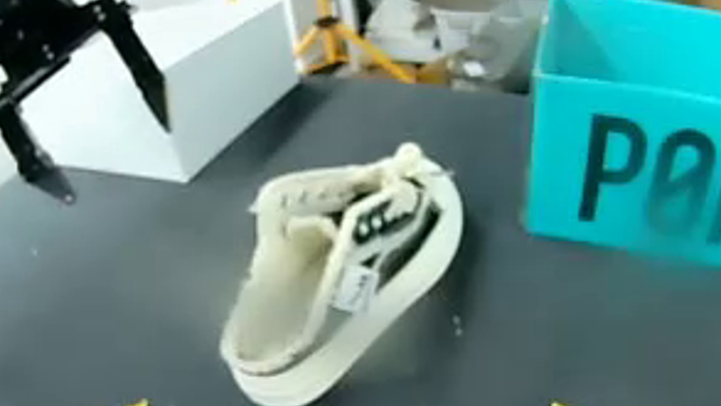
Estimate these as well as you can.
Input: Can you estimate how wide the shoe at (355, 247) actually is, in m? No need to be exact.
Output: roughly 0.14 meters
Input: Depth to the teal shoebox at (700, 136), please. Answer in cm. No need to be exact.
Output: roughly 33 centimeters
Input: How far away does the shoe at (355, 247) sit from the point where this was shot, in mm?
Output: roughly 353 millimeters
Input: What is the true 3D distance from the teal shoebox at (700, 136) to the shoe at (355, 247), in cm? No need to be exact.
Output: roughly 27 centimeters
